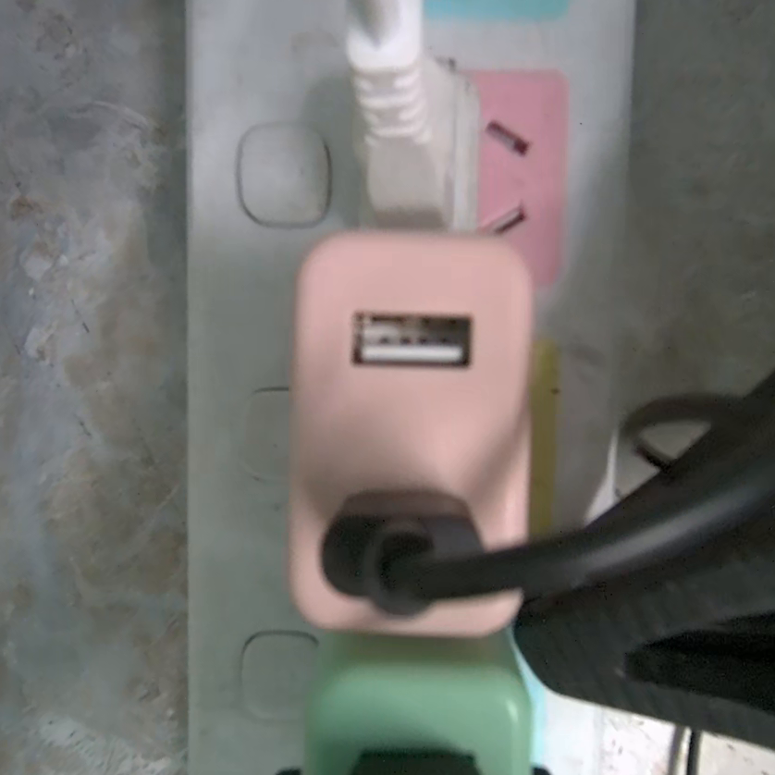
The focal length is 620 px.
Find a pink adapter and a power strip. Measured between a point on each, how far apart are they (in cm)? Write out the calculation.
Pink adapter: at (412, 334), depth ~ 7.1 cm
Power strip: at (547, 14), depth ~ 12.0 cm
Offset in the image plane ~ 7.1 cm
Depth offset = 12.0 - 7.1 = 4.9 cm
Distance = sqrt(offset in the image plane**2 + depth offset**2) = sqrt(7.1**2 + 4.9**2) = 8.6 cm
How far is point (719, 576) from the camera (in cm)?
7.8
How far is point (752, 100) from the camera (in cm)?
13.2
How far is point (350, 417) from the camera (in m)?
0.071
